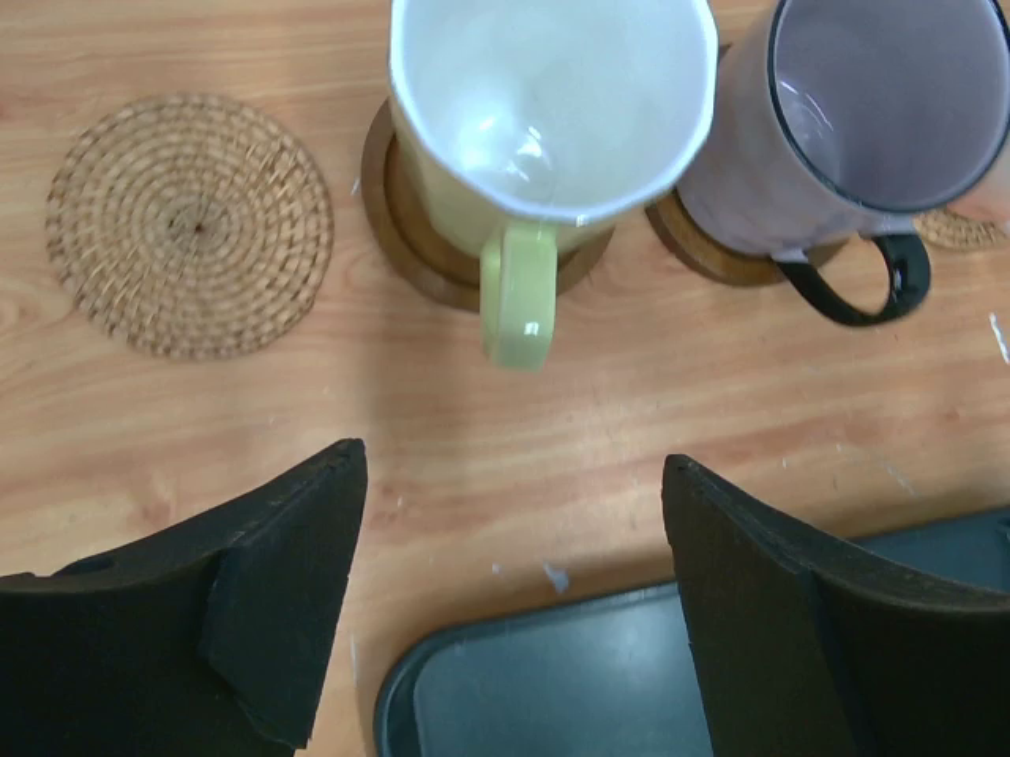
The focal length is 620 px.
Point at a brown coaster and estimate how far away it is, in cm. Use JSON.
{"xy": [191, 216], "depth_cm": 24.5}
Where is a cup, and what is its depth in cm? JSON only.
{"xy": [864, 109], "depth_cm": 25.0}
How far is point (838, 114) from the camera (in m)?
0.265
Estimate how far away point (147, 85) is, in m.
0.246
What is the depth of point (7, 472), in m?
0.240
